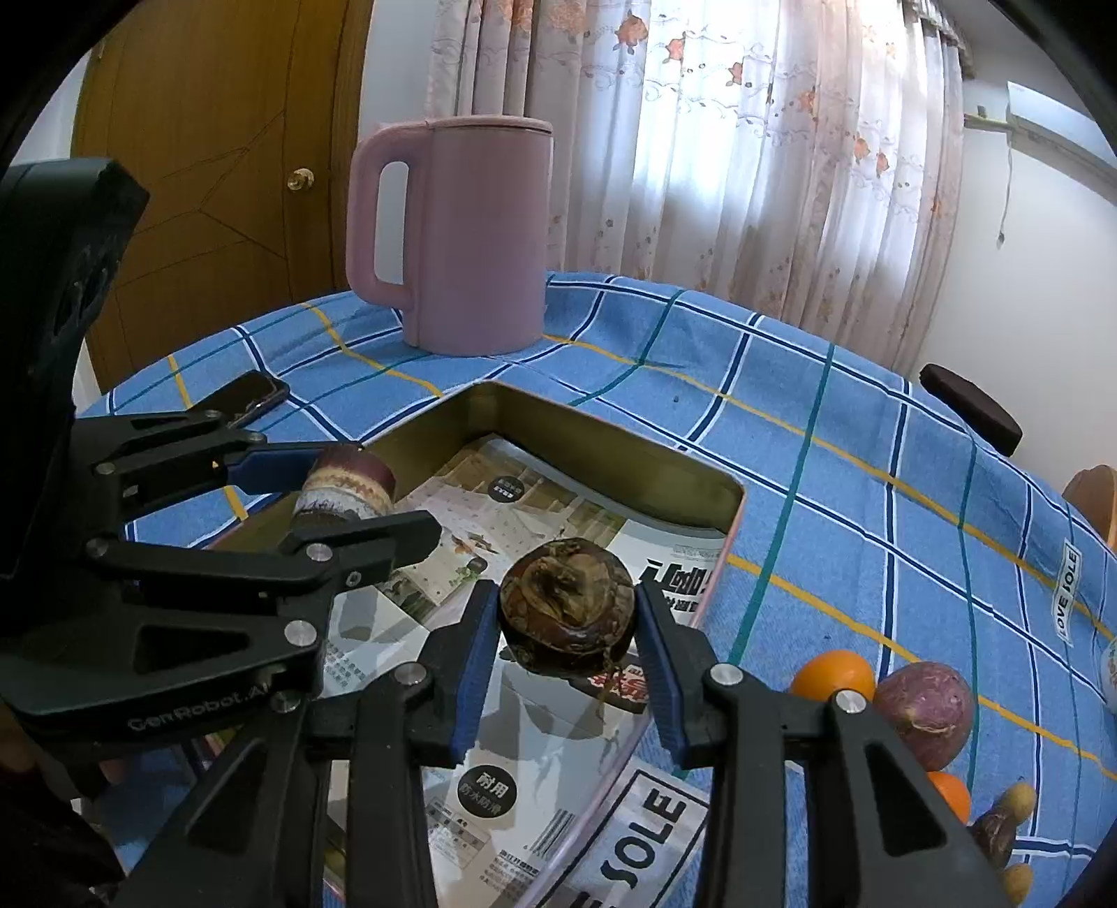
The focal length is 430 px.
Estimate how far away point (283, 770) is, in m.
0.047
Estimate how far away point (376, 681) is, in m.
0.073
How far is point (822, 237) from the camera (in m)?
1.084
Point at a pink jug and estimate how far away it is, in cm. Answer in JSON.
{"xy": [479, 174], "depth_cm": 26.7}
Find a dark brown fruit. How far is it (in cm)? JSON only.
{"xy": [567, 603], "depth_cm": 10.4}
